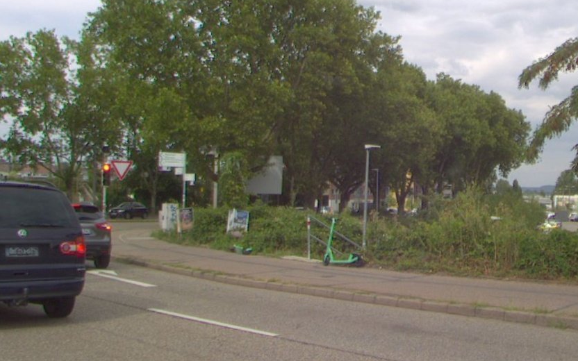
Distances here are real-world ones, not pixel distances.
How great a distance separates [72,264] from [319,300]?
14.4ft

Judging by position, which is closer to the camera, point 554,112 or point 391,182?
point 554,112

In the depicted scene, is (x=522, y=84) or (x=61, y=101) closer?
(x=522, y=84)

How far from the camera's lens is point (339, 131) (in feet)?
180

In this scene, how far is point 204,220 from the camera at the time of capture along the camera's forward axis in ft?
83.1

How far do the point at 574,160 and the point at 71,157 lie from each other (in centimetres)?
6339

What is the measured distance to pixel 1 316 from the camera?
9.55 metres

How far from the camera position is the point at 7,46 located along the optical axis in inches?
2380

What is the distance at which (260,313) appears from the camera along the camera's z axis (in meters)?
10.1

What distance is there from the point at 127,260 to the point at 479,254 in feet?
33.4

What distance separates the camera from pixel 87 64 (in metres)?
69.3

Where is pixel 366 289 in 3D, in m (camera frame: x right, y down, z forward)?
(1.39, 1.87, 12.09)

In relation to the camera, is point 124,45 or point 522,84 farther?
point 124,45

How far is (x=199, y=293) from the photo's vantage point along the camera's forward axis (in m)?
12.5

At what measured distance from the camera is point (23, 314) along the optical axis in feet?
31.8

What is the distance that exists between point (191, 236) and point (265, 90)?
20027 millimetres

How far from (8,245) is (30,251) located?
249mm

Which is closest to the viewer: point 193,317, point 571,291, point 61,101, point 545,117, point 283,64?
point 193,317

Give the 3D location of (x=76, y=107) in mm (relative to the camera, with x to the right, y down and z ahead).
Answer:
(-18446, -6240, 64561)

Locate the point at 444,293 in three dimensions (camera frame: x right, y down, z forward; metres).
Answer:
(2.65, 1.85, 11.31)

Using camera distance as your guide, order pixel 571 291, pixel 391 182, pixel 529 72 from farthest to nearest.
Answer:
1. pixel 391 182
2. pixel 529 72
3. pixel 571 291

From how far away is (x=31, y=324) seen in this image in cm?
888

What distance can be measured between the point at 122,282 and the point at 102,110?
6277cm
